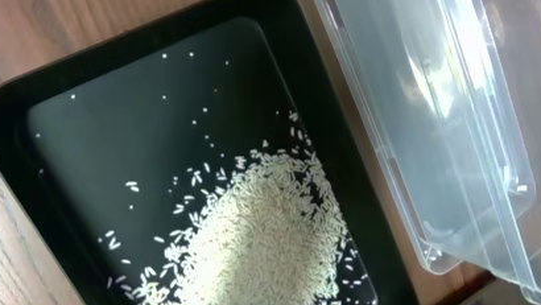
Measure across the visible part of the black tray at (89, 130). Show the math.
Real size ≈ 19.8 cm
Edge pixels: (75, 286), (363, 168)
Size in the image = sqrt((363 - 75)^2 + (286 - 168)^2) = 311 px
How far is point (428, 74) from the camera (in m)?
0.256
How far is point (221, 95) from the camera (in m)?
0.274
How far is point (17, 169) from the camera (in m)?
0.231
